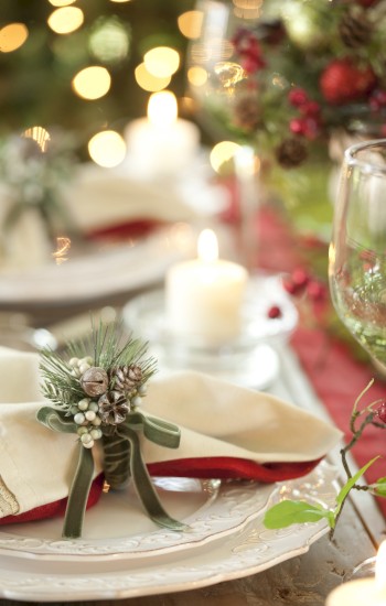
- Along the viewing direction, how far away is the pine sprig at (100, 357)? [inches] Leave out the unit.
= 38.7
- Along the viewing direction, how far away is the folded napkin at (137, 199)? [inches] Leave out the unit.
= 65.8
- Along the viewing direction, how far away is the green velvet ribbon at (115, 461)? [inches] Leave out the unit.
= 38.9
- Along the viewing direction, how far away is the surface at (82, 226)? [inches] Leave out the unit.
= 64.7
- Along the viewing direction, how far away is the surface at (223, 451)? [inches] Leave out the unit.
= 39.2
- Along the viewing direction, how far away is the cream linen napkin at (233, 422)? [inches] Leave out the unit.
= 40.0
